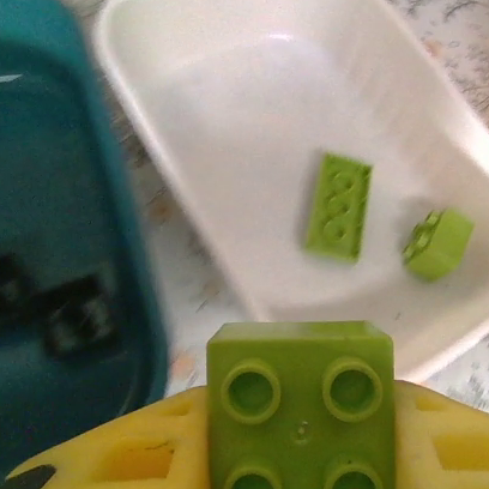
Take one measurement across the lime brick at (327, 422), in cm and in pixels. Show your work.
Real size: about 3.0 cm
Edge pixels: (208, 424), (396, 422)
Size in the image = sqrt((396 - 208)^2 + (424 - 422)^2) = 188 px
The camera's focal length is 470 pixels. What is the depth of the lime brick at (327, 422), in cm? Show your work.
Depth = focal length * real size / size in the image = 470 * 3.0 / 188 = 7.5 cm
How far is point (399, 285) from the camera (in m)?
0.276
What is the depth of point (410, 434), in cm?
7.0
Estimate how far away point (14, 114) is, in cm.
26.4
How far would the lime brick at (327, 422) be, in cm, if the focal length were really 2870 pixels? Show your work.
Depth = focal length * real size / size in the image = 2870 * 3.0 / 188 = 45.8 cm
